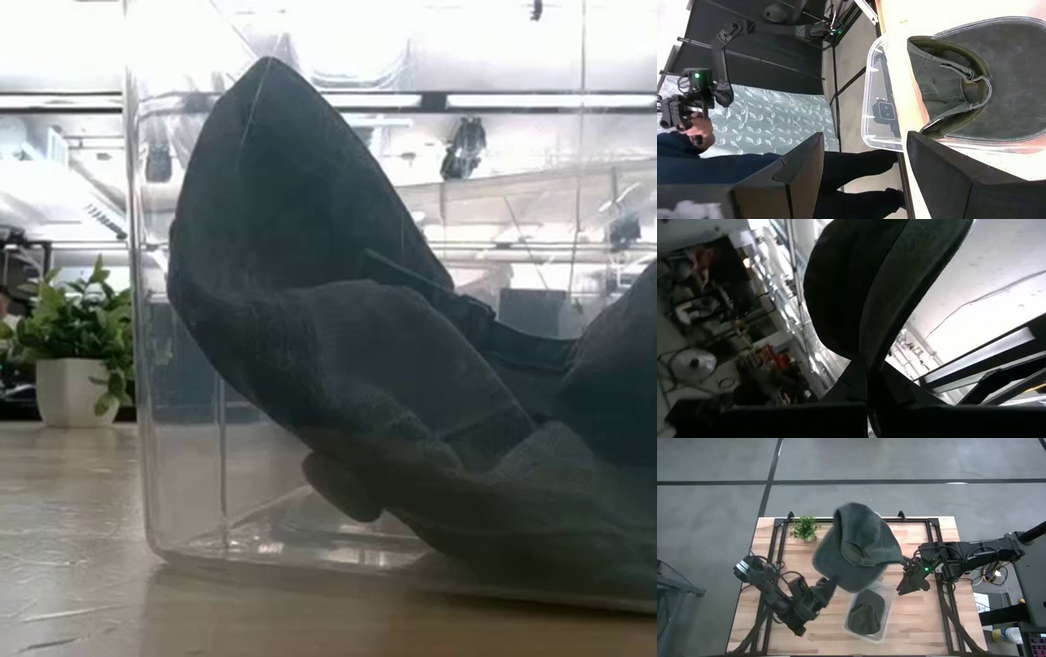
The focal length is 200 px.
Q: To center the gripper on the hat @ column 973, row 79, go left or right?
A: The hat @ column 973, row 79? right.
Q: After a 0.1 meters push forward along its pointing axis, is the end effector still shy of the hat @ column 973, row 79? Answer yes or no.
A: yes
